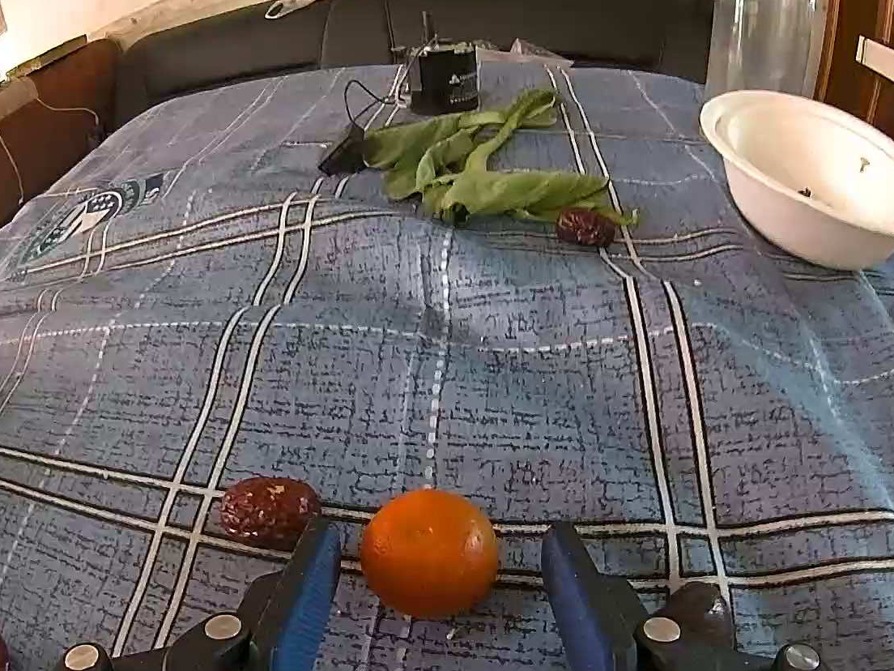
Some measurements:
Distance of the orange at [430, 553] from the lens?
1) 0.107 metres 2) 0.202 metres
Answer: 1
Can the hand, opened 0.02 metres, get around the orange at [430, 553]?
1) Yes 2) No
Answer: 2
